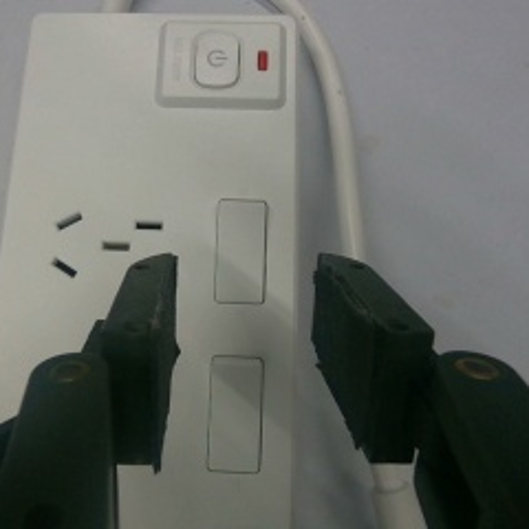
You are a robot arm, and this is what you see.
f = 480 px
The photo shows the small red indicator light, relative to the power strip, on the right.
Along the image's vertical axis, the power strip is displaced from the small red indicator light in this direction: down.
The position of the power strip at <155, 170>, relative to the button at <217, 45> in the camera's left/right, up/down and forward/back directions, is 1.8 cm to the left, 3.9 cm down and 0.5 cm back.
